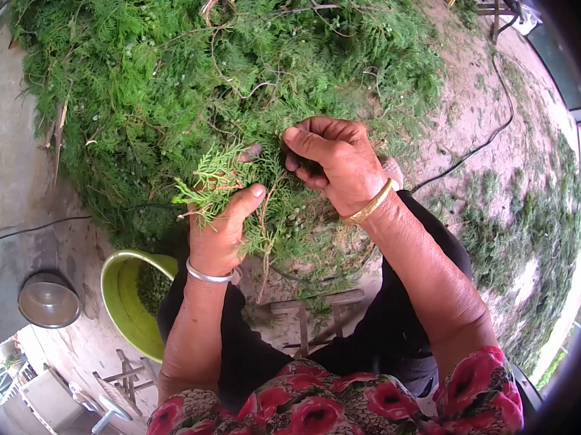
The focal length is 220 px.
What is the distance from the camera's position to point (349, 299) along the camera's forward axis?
0.689 m

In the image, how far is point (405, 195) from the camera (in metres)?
0.398

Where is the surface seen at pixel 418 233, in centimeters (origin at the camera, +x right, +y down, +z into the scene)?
(12.0, 1.6, 18.4)

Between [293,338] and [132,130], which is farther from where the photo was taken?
[293,338]

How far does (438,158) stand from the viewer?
614 millimetres

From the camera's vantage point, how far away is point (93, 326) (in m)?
0.841

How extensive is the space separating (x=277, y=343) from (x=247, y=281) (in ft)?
0.928

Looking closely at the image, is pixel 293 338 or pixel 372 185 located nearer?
pixel 372 185

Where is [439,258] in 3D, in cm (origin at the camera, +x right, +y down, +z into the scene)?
(15.1, 4.2, 18.5)

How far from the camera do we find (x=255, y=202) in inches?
8.57

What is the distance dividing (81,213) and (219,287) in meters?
1.037

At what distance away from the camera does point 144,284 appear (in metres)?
0.720

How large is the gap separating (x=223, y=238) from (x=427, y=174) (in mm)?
704

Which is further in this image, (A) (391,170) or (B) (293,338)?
(B) (293,338)

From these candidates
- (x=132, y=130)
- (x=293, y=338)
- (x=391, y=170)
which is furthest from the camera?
(x=293, y=338)

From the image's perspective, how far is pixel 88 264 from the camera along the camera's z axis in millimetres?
767

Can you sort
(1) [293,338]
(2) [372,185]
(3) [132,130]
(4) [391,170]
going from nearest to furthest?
1. (2) [372,185]
2. (3) [132,130]
3. (4) [391,170]
4. (1) [293,338]

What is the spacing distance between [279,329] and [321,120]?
28.99 inches

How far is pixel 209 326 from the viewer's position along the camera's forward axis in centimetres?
23.5

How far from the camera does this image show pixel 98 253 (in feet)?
2.478

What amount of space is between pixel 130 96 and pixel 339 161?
19.54 inches

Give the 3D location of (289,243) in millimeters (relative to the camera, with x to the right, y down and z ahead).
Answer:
(-4, 78, 679)

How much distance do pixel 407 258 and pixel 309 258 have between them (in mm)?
527
